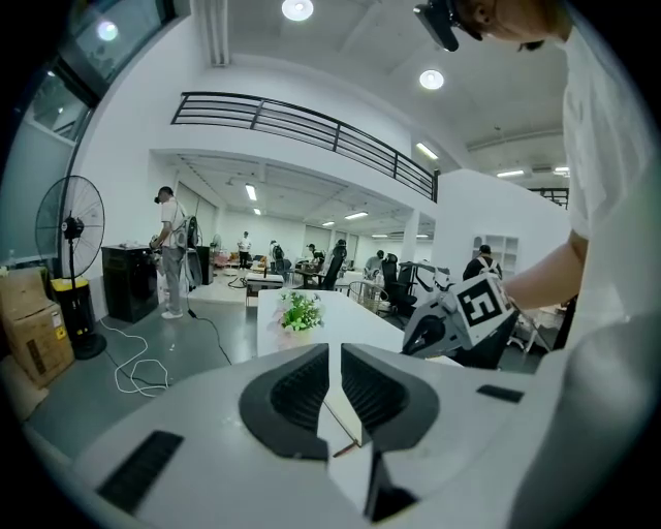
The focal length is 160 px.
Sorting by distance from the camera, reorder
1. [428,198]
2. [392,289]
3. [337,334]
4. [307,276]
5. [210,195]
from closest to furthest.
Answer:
1. [337,334]
2. [307,276]
3. [392,289]
4. [428,198]
5. [210,195]

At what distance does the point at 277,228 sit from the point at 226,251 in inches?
87.52

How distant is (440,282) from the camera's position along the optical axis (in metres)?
2.894

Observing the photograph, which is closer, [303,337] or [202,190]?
[303,337]

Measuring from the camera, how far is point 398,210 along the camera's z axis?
418.8 centimetres

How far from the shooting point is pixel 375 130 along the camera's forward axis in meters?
2.866

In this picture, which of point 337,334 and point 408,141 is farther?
point 408,141

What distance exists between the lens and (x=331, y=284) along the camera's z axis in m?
2.038

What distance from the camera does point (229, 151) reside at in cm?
180.4

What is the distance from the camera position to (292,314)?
15.59 inches

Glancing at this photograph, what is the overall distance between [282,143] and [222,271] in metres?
5.090

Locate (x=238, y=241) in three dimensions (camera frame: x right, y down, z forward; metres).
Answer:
(-3.681, -0.928, 5.534)

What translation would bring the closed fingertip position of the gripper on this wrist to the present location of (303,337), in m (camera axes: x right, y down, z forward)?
(-0.091, 0.156, 0.310)

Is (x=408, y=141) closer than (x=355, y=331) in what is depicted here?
No

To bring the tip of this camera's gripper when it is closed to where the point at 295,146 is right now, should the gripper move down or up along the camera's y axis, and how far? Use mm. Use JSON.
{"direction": "up", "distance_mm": 1993}

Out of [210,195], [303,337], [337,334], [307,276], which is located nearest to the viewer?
[303,337]

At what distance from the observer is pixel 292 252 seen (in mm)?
6170

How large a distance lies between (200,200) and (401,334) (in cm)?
605.5

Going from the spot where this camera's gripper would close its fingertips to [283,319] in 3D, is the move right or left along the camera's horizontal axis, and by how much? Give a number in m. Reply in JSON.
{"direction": "left", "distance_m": 0.136}

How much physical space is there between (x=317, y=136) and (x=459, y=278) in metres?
4.129

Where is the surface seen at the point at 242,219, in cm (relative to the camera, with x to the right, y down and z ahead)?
(-349.7, -177.1, 545.4)

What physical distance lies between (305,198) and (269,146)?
89.62 inches

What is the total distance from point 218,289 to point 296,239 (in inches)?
140.49

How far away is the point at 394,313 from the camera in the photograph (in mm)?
2815

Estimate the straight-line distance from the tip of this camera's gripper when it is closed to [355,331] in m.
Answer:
0.583

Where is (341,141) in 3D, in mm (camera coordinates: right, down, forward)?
(188, -2452, 2593)

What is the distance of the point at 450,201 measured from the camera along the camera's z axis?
3.178m
